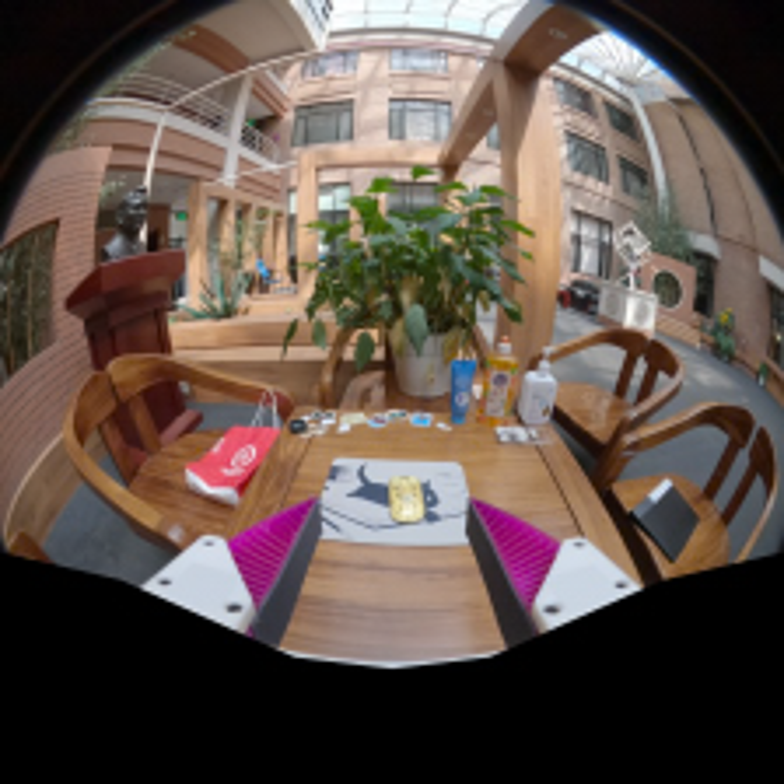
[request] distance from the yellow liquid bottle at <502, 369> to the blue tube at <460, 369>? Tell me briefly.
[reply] Roughly 98mm in a straight line.
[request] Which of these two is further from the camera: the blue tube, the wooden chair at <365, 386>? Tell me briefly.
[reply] The wooden chair is further.
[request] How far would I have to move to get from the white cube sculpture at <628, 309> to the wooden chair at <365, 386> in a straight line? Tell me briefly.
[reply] Estimated: 5427mm.
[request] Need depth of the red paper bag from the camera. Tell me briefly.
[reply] It's 718mm away.
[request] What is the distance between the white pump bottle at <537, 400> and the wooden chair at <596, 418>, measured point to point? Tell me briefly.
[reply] About 631mm apart.
